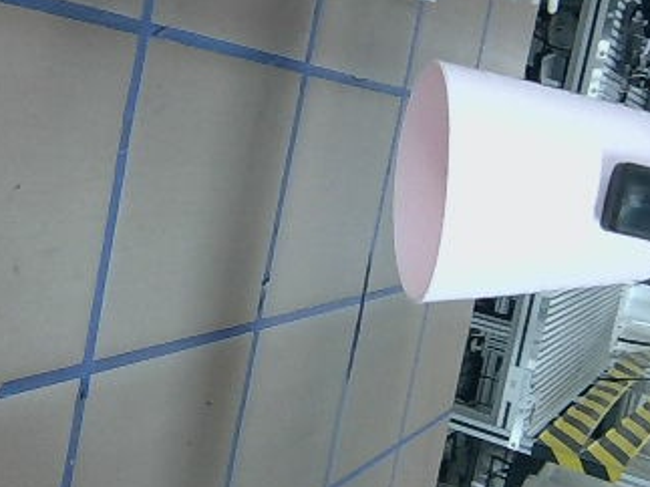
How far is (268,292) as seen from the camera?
87.3 centimetres

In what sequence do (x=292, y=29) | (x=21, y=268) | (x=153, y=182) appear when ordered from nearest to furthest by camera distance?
1. (x=21, y=268)
2. (x=153, y=182)
3. (x=292, y=29)

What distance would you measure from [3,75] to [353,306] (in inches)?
24.09

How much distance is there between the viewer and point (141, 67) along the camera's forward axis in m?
0.626

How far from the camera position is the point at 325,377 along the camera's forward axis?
1.043 metres

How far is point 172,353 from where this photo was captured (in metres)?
0.750

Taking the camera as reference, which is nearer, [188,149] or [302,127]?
[188,149]

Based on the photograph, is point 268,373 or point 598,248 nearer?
point 598,248

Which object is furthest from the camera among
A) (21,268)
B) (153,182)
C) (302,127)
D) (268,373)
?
(268,373)

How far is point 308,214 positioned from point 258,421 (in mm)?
210

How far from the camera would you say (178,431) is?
30.96 inches

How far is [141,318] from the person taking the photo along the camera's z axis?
0.700m

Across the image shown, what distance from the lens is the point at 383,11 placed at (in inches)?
37.26

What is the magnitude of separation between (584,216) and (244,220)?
0.507 metres

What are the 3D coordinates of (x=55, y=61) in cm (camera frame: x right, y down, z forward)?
(-16.3, -11.0, 55.2)

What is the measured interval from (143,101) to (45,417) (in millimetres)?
225

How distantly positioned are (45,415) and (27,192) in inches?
6.35

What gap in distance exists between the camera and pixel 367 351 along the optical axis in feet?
3.739

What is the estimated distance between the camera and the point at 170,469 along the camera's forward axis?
2.596 ft

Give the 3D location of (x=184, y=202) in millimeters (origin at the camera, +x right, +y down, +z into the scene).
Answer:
(-109, -32, 712)

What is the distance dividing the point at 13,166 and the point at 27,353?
0.128 m

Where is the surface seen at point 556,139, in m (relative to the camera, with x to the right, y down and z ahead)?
(0.078, -0.035, 0.317)

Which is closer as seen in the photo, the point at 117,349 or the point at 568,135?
the point at 568,135
